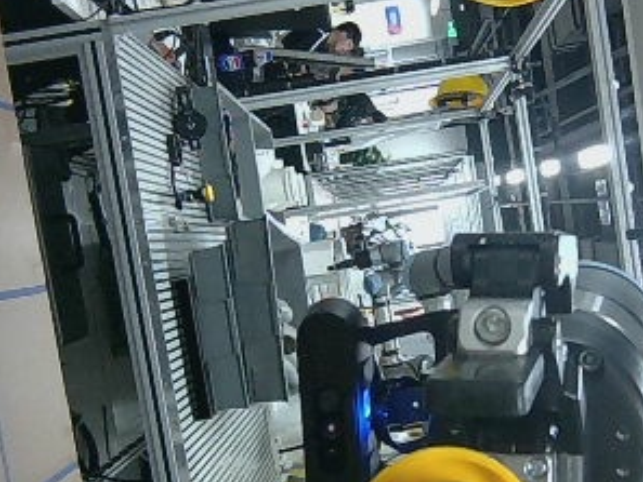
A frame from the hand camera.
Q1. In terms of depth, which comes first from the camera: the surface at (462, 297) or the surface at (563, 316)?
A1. surface at (462, 297)

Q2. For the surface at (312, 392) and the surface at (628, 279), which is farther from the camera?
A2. surface at (628, 279)

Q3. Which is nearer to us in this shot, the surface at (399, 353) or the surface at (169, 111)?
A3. surface at (399, 353)

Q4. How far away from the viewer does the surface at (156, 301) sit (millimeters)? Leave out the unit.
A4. 1764

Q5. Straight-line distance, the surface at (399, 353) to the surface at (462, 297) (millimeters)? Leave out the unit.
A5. 110

